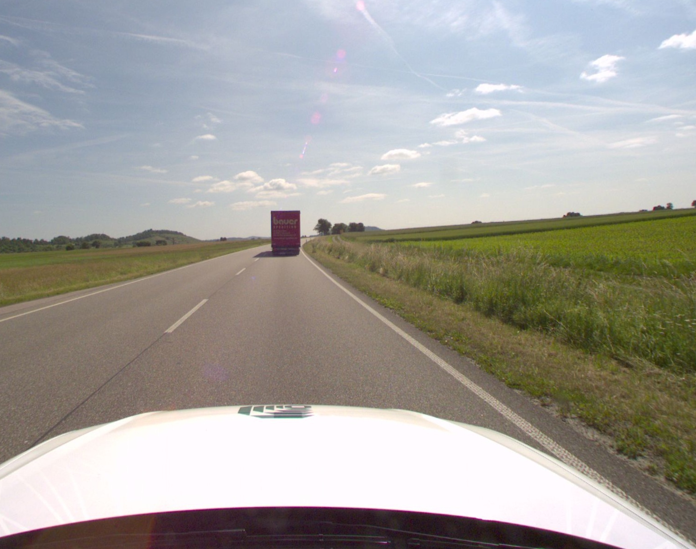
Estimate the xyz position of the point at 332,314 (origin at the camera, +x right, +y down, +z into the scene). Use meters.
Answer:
(-0.38, 0.78, 9.12)

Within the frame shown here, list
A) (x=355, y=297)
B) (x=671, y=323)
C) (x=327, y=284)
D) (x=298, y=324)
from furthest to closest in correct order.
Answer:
(x=327, y=284) > (x=355, y=297) > (x=298, y=324) > (x=671, y=323)

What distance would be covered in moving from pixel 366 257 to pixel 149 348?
19.7 m

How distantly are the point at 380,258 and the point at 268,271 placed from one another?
5075 millimetres

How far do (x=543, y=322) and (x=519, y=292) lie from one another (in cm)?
101

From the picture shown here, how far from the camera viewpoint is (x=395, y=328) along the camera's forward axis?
7.71 meters

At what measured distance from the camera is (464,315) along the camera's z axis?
8.76m

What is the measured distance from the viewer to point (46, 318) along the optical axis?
839 centimetres

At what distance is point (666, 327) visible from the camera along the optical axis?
6236mm

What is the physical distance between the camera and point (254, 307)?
31.8 ft

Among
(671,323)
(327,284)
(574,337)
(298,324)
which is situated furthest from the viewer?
(327,284)

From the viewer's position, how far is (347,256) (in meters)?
31.3

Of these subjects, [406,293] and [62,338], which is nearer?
[62,338]

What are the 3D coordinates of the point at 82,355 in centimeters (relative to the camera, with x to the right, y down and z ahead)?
(-356, 109, 559)

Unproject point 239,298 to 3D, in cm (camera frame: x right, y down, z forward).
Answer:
(-281, 60, 1123)

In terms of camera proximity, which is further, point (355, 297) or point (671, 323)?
point (355, 297)

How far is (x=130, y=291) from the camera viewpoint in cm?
1296

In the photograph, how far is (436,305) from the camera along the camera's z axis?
34.0 ft

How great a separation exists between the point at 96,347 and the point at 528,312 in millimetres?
7017

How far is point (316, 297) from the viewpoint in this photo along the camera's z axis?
37.6 feet

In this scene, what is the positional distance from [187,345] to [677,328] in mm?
6150

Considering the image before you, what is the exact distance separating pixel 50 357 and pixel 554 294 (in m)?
7.82

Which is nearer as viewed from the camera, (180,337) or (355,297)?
(180,337)
